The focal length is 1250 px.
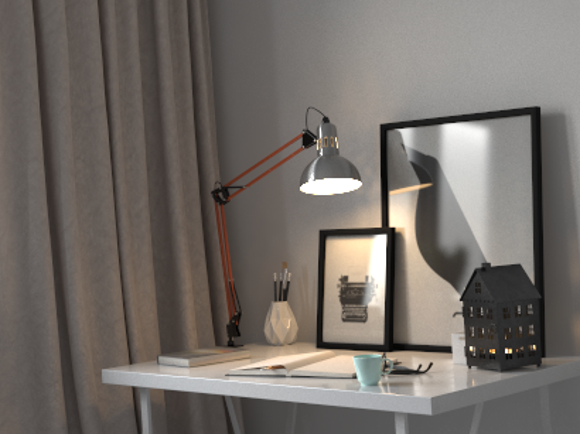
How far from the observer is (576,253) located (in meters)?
3.11

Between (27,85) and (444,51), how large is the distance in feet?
3.69

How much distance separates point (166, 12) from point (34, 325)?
1.02m

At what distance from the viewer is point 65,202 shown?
342cm

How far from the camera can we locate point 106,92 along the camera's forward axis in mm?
3607

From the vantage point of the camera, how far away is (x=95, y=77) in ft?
11.6

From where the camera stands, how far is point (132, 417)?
11.7ft

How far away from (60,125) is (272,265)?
810mm

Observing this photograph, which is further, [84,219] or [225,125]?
[225,125]

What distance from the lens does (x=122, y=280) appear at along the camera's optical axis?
3586mm

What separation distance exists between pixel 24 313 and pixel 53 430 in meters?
0.33

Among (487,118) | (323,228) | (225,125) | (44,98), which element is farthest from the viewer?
(225,125)

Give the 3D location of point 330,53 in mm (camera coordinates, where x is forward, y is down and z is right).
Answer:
(3620, -472, 115)

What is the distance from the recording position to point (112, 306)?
3545mm

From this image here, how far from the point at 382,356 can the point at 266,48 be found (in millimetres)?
1203

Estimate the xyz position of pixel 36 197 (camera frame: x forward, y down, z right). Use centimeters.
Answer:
(338, -5, -69)

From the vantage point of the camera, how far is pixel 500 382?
9.08 feet

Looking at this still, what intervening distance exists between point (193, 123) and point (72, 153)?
491 millimetres

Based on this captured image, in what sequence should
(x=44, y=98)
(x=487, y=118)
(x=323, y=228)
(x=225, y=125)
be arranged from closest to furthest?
(x=487, y=118) → (x=44, y=98) → (x=323, y=228) → (x=225, y=125)

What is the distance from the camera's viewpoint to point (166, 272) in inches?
148

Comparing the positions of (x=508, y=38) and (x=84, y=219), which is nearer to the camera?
(x=508, y=38)

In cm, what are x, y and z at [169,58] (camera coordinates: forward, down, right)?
(372, -47, -36)
